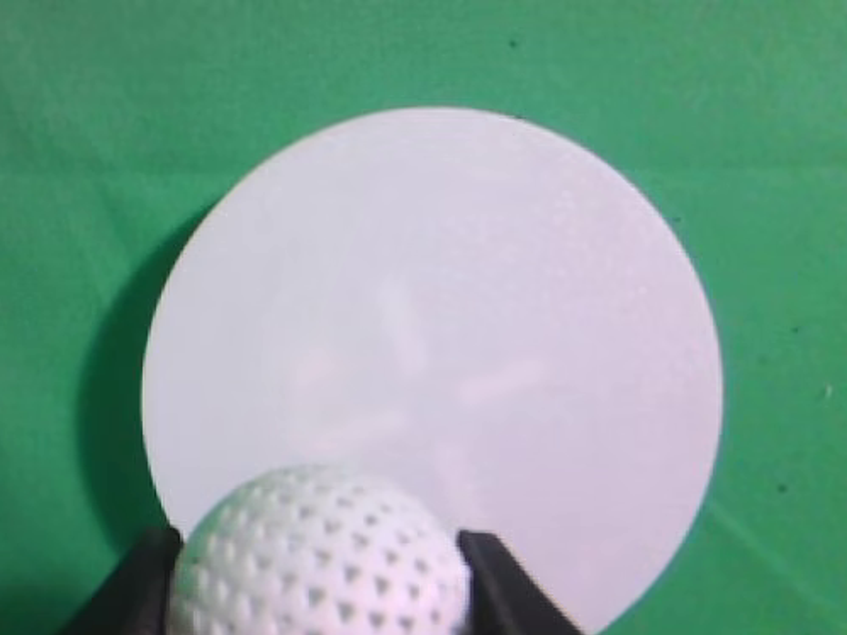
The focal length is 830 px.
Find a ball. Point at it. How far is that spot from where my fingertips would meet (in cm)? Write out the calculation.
Where the fingertips would meet: pixel (325, 599), depth: about 12.0 cm
Ball: pixel (318, 623), depth: about 9.1 cm
Ahead = object depth - fingertip depth = 9.1 - 12.0 = -2.9 cm
Right of the fingertips: about -0.1 cm
Down from the fingertips: about -0.5 cm
Total distance = sqrt(ahead^2 + right^2 + down^2) = sqrt((-2.9)^2 + (-0.1)^2 + (-0.5)^2) = 2.9 cm
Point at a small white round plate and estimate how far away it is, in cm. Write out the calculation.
Location: (435, 301)
Edges: (169, 280), (720, 417)
Apparent size = sqrt((720 - 169)^2 + (417 - 280)^2) = 568 px
Real size: about 11.8 cm
Depth = focal length * real size / apparent size = 830 * 11.8 / 568 = 17.2 cm
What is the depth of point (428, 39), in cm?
18.0
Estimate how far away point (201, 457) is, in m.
0.179
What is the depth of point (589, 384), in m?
0.173
